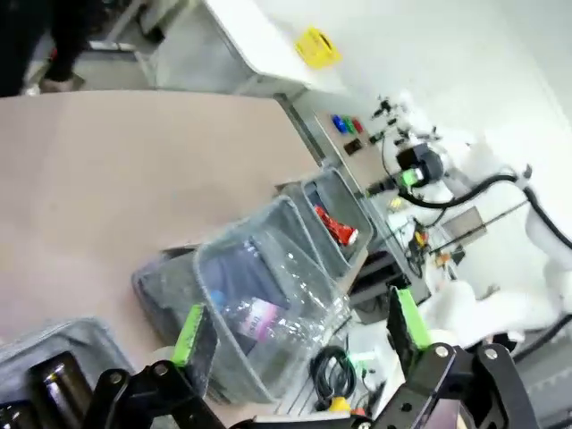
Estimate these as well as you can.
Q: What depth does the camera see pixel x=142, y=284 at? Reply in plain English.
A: From the look of it, pixel x=142, y=284 is 1.2 feet from the camera.
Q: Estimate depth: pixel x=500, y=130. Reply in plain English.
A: The picture puts pixel x=500, y=130 at a depth of 8.7 feet.
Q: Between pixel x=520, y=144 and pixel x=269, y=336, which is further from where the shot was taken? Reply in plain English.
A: Comparing how far pixel x=269, y=336 and pixel x=520, y=144 are from the camera, the farther is pixel x=520, y=144.
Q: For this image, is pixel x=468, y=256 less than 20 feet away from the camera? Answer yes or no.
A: Yes
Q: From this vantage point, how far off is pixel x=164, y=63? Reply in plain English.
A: From where the picture was taken, pixel x=164, y=63 is about 6.4 feet away.
